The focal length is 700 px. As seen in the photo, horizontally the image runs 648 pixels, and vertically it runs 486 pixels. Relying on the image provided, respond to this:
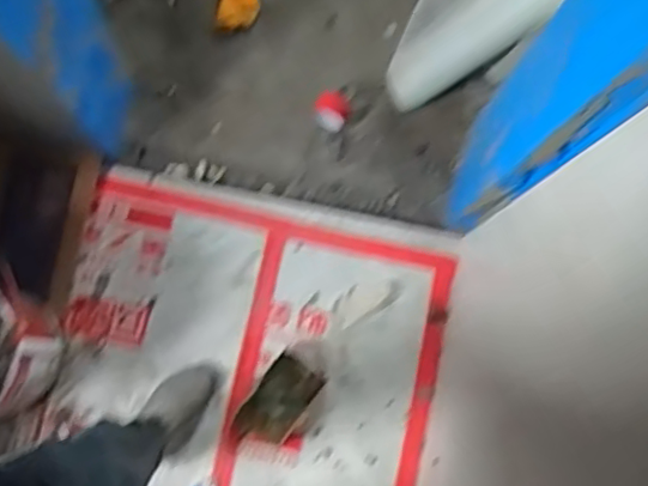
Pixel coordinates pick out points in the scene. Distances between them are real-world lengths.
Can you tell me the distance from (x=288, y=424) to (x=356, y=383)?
0.583 ft

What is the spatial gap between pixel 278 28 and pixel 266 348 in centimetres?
81.4

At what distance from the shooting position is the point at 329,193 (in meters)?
1.705

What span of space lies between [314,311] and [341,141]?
42.9 centimetres

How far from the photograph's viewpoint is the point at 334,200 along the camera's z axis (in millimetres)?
1701

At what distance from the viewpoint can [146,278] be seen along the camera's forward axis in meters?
1.601

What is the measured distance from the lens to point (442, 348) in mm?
1619

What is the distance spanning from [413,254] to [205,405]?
23.15 inches

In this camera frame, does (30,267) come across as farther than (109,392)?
Yes

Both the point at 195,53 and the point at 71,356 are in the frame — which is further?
the point at 195,53

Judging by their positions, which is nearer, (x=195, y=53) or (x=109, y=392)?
(x=109, y=392)

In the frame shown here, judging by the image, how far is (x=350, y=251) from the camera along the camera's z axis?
162.2 cm

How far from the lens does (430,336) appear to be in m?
1.619

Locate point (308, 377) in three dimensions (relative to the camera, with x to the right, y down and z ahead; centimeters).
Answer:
(-3.6, 30.2, 155.6)

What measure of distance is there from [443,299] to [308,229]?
0.353 metres

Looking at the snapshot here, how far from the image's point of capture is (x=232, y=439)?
60.56 inches

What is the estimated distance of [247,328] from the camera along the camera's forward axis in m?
1.577

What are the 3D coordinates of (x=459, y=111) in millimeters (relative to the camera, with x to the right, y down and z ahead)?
(338, -329, 1776)

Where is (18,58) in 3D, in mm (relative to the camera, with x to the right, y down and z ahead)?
(-530, -320, 1196)

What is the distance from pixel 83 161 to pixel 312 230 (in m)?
0.550

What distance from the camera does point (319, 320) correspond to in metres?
1.592
